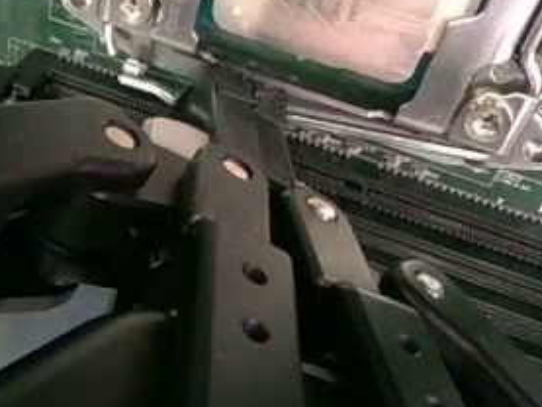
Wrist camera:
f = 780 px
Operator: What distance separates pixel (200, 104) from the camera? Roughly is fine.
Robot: Approx. 15 cm.
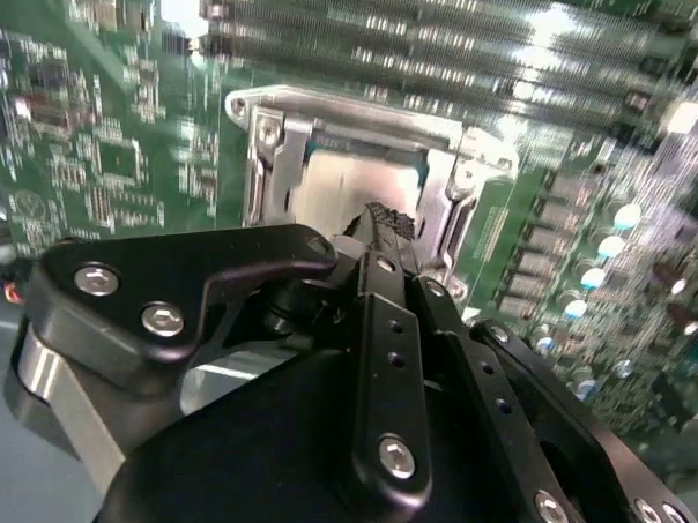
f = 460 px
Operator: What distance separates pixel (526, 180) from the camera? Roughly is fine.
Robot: Approx. 16 cm.
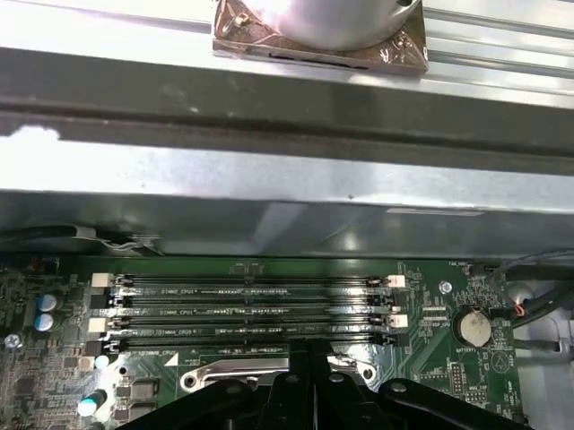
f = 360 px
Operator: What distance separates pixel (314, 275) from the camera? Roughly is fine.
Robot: Approx. 20 cm.
